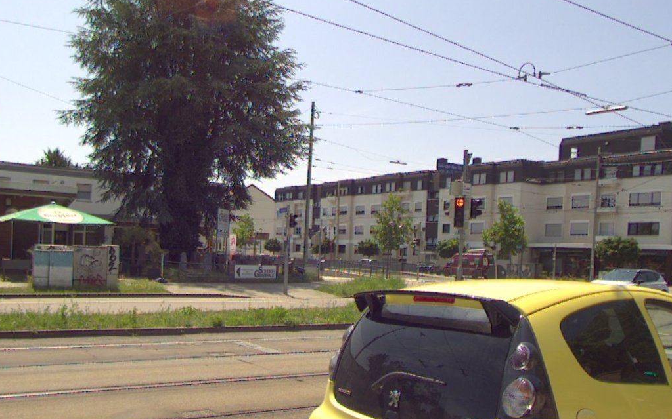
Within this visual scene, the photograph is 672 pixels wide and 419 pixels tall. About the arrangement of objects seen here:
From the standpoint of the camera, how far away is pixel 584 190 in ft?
236

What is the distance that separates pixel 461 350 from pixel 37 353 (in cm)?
678

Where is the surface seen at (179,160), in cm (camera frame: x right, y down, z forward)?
(-905, -273, 3647)

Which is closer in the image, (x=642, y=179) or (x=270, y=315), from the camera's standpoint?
(x=270, y=315)

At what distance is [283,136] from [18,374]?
32.8 m

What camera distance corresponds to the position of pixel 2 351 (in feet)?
26.5

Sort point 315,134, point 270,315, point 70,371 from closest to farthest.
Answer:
point 70,371 < point 270,315 < point 315,134

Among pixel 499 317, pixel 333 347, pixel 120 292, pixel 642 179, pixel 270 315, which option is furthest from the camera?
pixel 642 179

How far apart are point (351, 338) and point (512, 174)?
74.1 m

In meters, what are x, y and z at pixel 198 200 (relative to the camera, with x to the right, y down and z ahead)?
(-8.04, -0.52, 37.01)

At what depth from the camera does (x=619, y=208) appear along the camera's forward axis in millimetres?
69430

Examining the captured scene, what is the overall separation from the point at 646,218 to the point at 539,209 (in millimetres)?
11571

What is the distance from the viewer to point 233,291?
2363 cm

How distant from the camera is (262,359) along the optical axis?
8756mm

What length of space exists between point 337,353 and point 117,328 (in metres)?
7.70

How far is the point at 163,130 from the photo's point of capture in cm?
3585

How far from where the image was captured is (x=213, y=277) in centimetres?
2766

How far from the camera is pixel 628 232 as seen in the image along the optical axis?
68.5m

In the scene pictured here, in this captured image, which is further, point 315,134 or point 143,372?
point 315,134

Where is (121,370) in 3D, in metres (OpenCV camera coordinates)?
(-2.53, 1.83, 7.27)

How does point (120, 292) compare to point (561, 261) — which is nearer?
point (120, 292)

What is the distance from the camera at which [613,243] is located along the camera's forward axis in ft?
209

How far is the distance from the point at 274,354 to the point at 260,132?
1035 inches
